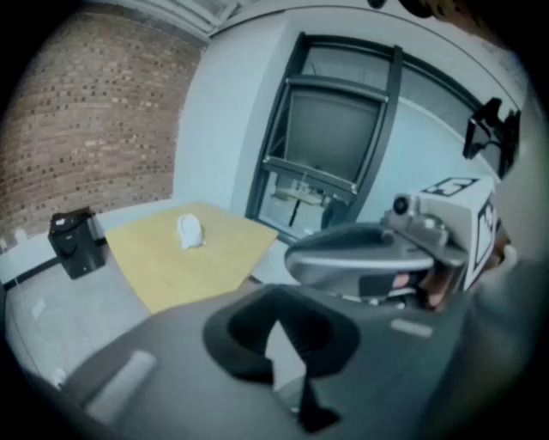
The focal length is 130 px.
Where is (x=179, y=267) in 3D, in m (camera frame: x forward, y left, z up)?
(0.343, 0.305, -0.152)

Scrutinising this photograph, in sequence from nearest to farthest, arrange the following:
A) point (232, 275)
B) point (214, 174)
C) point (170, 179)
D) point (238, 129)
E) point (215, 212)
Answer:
point (232, 275) → point (215, 212) → point (238, 129) → point (214, 174) → point (170, 179)

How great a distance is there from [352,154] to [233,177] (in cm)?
111.2

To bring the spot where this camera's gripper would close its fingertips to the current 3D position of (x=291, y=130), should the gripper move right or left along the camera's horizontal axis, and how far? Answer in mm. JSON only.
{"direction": "right", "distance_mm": 154}

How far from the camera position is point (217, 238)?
54.3 cm

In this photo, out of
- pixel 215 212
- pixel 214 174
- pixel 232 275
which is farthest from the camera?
pixel 214 174

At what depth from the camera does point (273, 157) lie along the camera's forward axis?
115.8cm

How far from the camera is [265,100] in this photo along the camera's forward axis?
860 millimetres

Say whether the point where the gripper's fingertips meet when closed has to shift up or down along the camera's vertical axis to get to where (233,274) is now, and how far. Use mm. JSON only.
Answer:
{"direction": "down", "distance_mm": 126}

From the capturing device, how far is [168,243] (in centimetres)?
41.1

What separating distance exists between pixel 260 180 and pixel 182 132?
121.1cm

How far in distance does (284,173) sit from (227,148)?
1.785 ft

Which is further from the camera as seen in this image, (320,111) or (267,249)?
(320,111)

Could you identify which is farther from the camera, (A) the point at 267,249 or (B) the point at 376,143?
(B) the point at 376,143

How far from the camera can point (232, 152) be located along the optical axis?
98.1 centimetres

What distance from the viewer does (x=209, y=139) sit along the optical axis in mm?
1060

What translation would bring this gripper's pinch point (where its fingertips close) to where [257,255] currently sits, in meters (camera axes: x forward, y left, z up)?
(0.416, 0.084, -0.095)

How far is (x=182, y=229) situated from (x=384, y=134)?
4.537 ft

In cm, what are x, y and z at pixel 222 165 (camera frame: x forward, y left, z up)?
(105.9, 47.5, 48.6)

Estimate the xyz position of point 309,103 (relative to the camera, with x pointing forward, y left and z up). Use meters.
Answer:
(1.020, -0.332, 1.164)

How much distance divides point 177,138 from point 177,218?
1.49 metres

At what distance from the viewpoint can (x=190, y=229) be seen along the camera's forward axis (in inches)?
18.36

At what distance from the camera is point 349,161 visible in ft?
3.60

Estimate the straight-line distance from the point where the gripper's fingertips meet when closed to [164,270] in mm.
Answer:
416

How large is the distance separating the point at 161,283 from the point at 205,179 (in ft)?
3.86

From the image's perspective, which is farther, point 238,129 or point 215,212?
point 238,129

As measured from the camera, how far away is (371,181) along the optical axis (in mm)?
839
